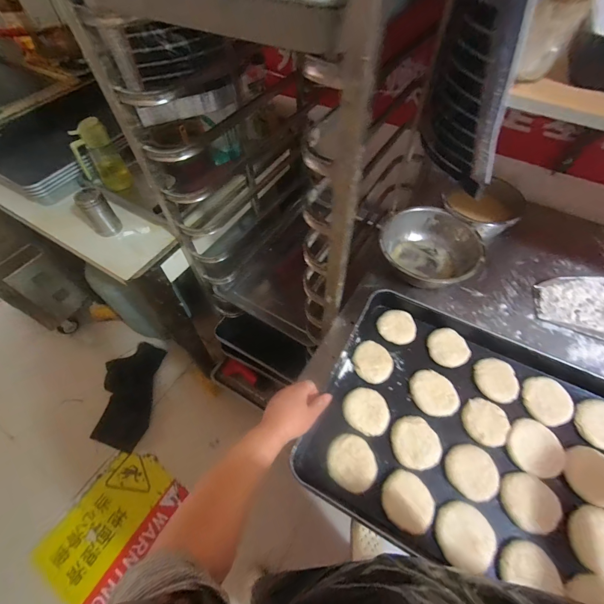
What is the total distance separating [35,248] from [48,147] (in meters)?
0.42

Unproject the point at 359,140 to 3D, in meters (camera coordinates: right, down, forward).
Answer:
(0.062, -0.174, 0.326)

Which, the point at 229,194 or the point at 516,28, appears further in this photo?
the point at 229,194

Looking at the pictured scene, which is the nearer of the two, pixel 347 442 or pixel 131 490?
pixel 347 442

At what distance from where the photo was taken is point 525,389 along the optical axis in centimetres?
56.7

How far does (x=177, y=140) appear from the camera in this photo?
909mm

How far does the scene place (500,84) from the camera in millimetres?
358

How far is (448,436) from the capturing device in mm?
525

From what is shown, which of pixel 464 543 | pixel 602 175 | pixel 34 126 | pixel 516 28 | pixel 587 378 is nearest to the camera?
pixel 516 28

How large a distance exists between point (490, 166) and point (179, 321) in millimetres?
909

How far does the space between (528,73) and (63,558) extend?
1.91m

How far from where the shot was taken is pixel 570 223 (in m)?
0.82

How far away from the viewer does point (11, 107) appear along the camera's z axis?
42.06 inches

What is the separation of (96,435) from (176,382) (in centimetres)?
39.4

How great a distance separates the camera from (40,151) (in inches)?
45.43

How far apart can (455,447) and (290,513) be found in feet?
3.15

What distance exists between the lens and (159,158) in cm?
60.7

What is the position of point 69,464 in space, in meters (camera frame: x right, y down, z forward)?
(-1.009, 0.705, 1.333)

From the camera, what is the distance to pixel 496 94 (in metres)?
0.37

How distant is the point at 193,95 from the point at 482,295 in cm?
81.3

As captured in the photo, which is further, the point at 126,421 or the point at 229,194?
the point at 126,421

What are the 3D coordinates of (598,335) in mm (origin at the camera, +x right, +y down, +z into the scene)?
(610, 69, 623)

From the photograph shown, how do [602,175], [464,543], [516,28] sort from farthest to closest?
[602,175], [464,543], [516,28]
